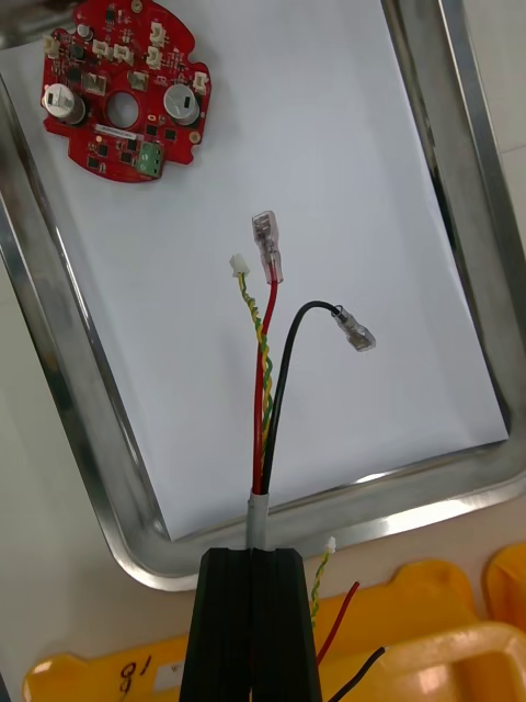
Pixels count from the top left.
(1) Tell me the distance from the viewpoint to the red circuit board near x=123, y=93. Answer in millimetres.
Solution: 233
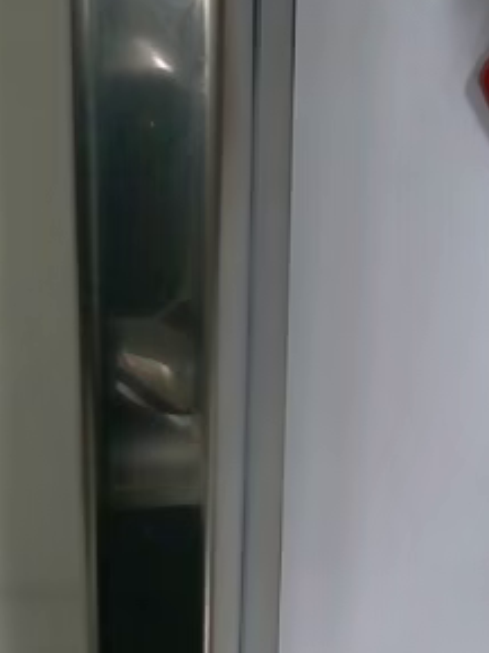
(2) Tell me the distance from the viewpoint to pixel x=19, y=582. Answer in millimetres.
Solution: 104
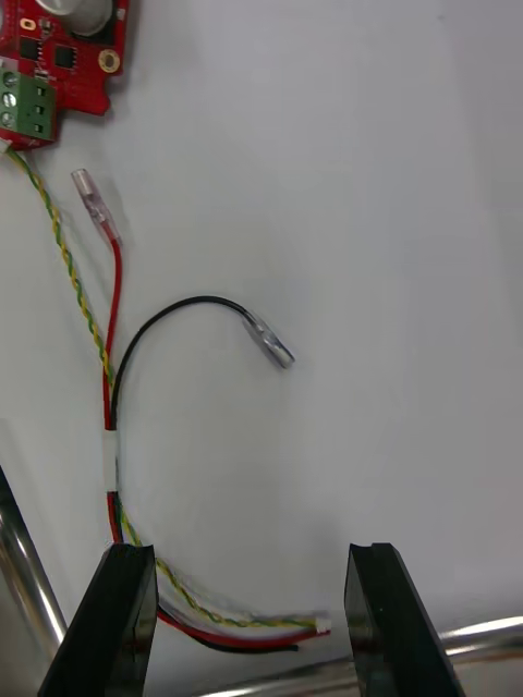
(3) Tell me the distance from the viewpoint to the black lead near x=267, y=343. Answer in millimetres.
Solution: 142
